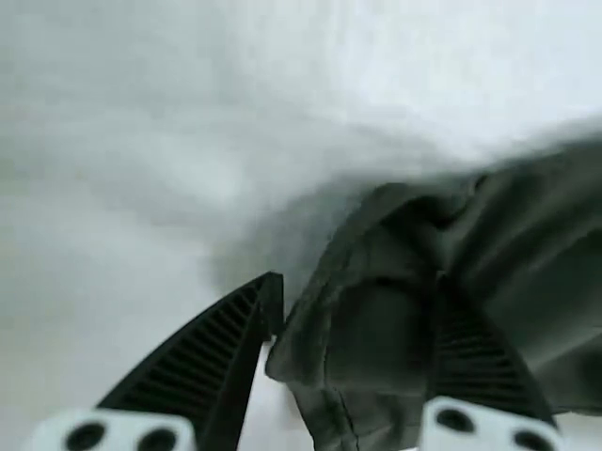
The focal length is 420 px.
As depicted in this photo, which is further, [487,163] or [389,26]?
[487,163]

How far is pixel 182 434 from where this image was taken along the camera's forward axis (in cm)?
7.3

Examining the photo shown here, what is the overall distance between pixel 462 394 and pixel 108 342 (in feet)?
0.426

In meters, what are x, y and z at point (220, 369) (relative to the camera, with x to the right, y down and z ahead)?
(-0.018, 0.032, 0.093)

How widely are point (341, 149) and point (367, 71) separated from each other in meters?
0.021

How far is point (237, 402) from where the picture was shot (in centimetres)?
9.7

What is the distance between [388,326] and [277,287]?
3.5cm

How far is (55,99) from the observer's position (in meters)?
0.097

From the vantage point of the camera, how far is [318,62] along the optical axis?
0.095 meters

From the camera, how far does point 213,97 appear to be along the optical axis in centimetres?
9.9

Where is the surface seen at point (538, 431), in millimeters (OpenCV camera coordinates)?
(41, 35, 73)

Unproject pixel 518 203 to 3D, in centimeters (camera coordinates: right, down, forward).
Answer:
(5.7, -0.6, 11.2)

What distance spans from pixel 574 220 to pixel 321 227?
0.067 meters

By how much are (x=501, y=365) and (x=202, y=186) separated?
8.4cm

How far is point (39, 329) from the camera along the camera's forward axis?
0.153 meters

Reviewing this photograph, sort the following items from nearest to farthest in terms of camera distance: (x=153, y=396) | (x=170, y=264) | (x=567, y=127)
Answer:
(x=153, y=396) → (x=567, y=127) → (x=170, y=264)

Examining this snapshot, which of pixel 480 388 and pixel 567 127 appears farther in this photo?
pixel 567 127

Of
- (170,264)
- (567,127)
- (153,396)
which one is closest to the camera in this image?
(153,396)

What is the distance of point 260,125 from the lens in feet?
0.343

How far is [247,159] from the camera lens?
11.1 cm

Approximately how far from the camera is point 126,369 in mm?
173

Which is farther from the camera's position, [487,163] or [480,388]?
[487,163]

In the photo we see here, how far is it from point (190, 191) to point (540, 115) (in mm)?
93
